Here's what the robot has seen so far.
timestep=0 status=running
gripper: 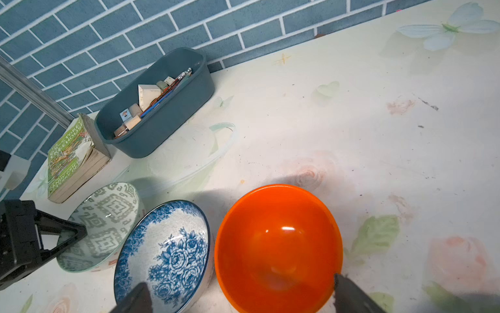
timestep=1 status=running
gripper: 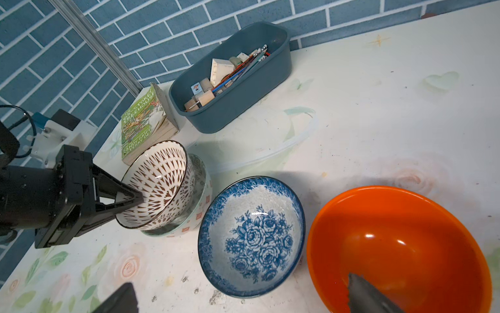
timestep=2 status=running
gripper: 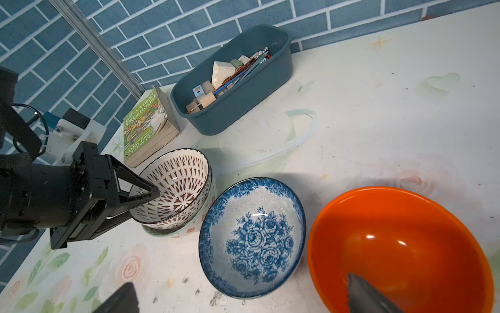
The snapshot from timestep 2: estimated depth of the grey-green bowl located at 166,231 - 26.3 centimetres
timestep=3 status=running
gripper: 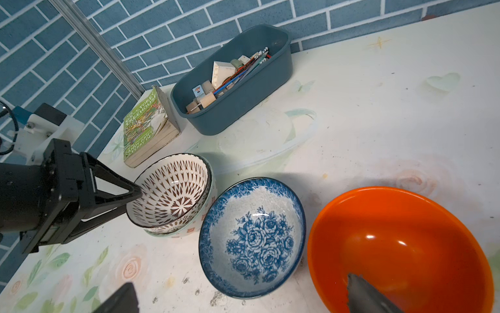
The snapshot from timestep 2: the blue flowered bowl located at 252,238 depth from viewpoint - 26.6 centimetres
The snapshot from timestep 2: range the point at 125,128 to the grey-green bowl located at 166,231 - 38.1 centimetres
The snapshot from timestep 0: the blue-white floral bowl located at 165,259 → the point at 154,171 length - 17.5 centimetres
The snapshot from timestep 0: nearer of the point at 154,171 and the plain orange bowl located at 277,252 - the plain orange bowl located at 277,252
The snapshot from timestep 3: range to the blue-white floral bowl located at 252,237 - 26.6 centimetres
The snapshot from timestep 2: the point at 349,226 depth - 21.2 centimetres
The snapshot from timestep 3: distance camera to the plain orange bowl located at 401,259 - 19.8 centimetres
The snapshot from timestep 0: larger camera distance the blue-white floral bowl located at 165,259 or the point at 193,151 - the point at 193,151
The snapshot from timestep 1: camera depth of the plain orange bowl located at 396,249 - 20.4 centimetres
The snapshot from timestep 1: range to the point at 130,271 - 31.3 centimetres
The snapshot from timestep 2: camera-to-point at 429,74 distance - 33.2 centimetres
